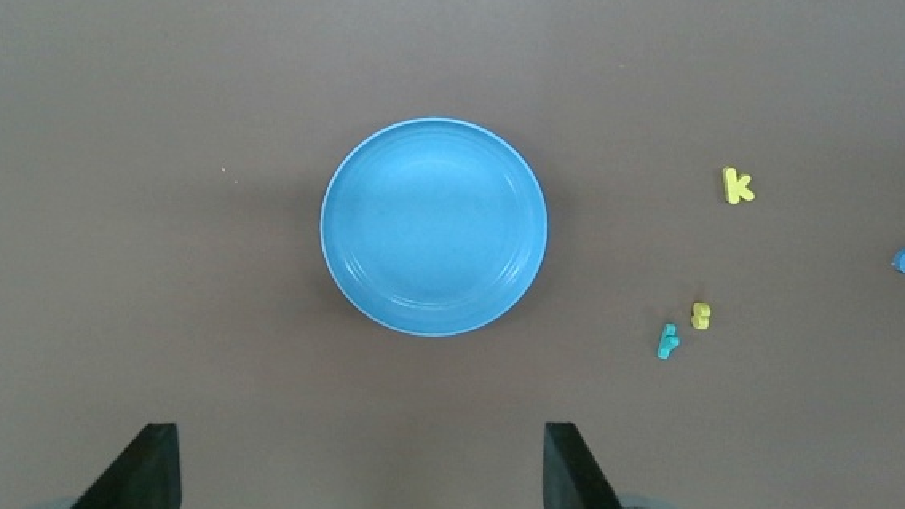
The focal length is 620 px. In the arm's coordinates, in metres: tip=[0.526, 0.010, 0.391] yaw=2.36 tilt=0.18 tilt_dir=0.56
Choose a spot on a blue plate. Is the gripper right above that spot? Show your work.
Blue plate: pixel (434, 208)
Spot straight below the gripper: (407, 158)
Offset right in the picture: about 0.024 m
Offset up in the picture: about -0.045 m
Picture right, in the arm's axes = (cos(yaw), sin(yaw)) = (cos(2.36), sin(2.36)) = (-0.710, 0.704)
Picture up, in the arm's axes = (-sin(yaw), cos(yaw)) = (-0.704, -0.710)
Move = offset right * picture right + offset up * picture up = 0.024 * (-0.710, 0.704) + (-0.045) * (-0.704, -0.710) = (0.015, 0.049) m
Target = tip + move = (0.526, 0.010) + (0.015, 0.049) = (0.541, 0.059) m
Distance to move = sqrt(0.015^2 + 0.049^2) = 0.051 m
Lined up (within 0.02 m)? 0.051 >= 0.02, so no
